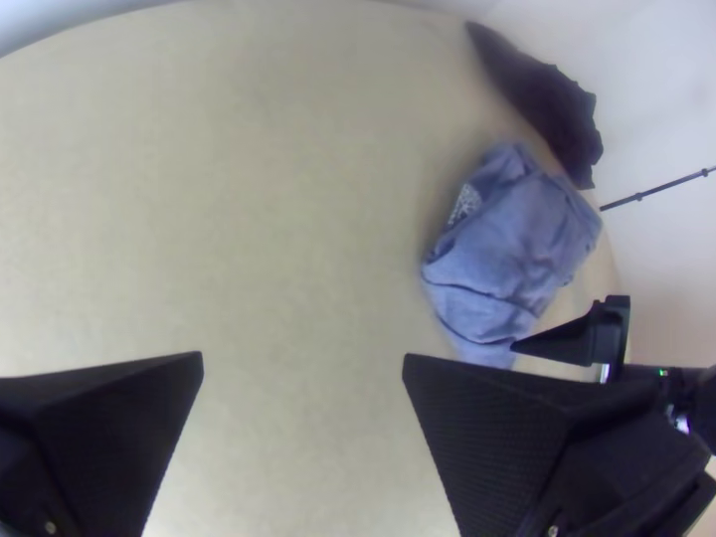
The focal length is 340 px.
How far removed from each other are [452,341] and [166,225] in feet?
0.778

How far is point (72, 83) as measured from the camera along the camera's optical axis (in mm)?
167

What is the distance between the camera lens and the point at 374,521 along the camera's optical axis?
22.5cm

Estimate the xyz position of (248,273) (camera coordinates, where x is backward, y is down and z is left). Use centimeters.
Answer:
(-21.6, 0.3, 7.1)

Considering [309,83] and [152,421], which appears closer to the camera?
[152,421]

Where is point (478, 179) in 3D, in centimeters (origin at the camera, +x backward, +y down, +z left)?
(-32.6, -8.9, -12.5)

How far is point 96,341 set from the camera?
158mm

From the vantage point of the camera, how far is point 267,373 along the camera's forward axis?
0.209m

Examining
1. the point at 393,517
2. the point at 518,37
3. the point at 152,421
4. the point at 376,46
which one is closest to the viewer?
the point at 152,421

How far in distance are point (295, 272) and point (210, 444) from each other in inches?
5.08

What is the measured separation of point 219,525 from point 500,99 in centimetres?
59.4

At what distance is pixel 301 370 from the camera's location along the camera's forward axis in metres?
0.221

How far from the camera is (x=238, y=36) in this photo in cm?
24.7

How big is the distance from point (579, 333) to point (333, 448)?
8.11 inches

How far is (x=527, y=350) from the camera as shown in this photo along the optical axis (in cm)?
24.5

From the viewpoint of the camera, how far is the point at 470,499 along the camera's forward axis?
69mm

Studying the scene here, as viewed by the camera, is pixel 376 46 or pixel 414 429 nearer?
pixel 414 429

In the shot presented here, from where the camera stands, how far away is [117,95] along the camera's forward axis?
0.186 meters

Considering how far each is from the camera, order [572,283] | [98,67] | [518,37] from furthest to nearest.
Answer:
[518,37] → [572,283] → [98,67]

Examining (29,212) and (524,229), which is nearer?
(29,212)

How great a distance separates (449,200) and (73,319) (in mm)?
329

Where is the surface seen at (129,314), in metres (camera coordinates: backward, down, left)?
(-0.172, 0.028, 0.136)

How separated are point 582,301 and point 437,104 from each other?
0.363 metres
